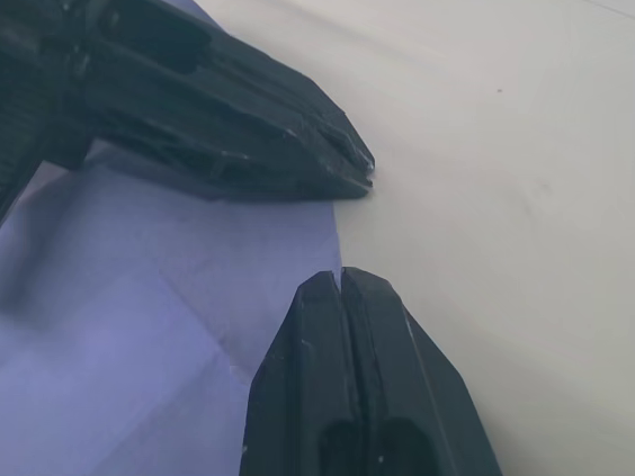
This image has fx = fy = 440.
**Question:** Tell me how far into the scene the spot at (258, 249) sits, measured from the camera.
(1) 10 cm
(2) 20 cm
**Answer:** (1)

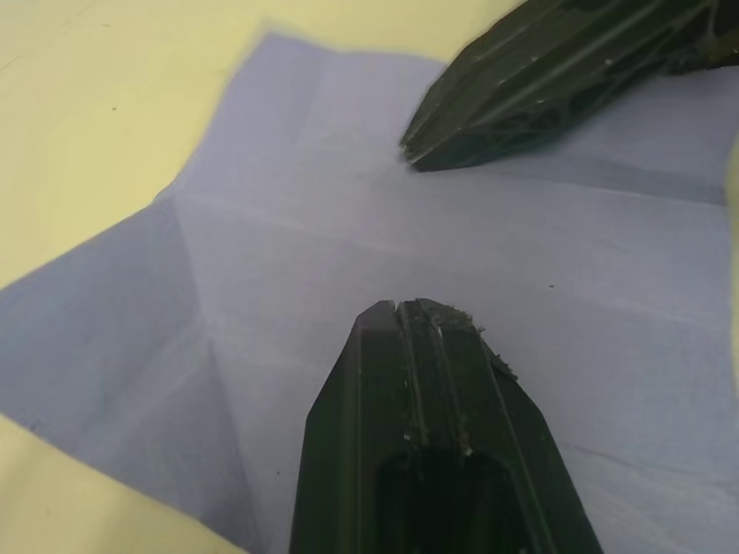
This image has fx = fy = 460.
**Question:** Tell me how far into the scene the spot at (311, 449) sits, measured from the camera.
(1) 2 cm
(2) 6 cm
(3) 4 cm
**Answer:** (2)

